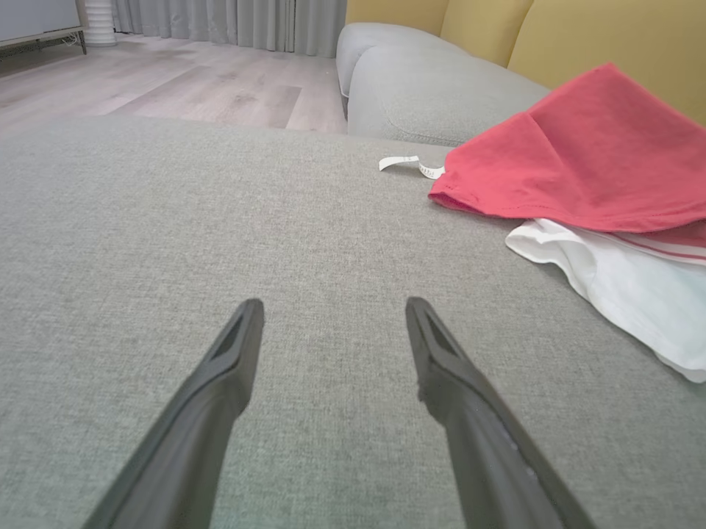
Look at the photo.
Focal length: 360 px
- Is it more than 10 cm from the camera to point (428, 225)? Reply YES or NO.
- YES
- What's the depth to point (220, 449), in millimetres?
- Point (220, 449) has a depth from the camera of 71 mm.
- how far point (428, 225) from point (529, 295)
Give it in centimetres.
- The 3D distance between point (428, 225) and point (529, 295) comes to 7.7 cm.
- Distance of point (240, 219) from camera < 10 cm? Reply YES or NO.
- NO
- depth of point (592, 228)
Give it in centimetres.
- From the viewpoint of this photo, point (592, 228) is 24.8 cm away.
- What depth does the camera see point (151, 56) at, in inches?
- Point (151, 56) has a depth from the camera of 95.3 in.
